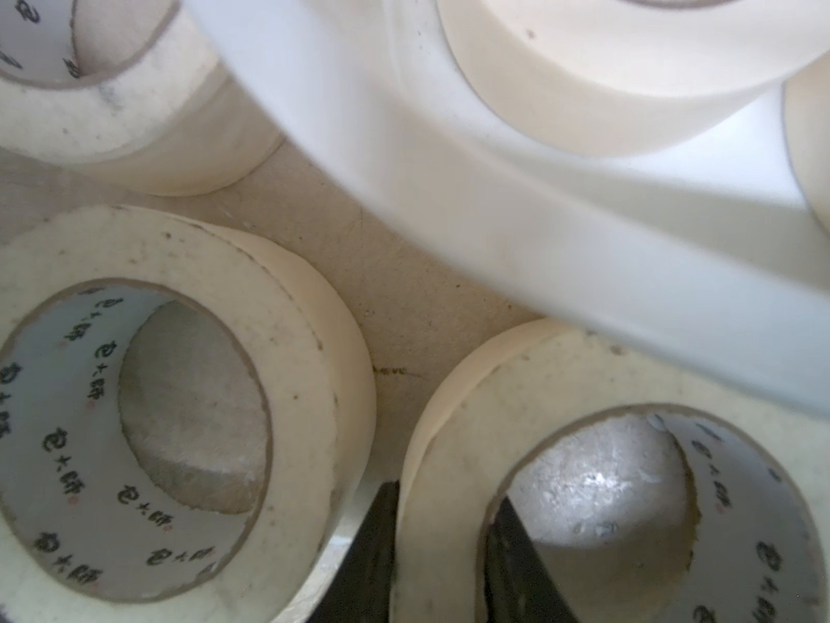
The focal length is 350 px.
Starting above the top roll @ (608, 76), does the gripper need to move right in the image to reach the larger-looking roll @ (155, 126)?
No

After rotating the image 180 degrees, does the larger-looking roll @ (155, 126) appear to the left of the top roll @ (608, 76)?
No

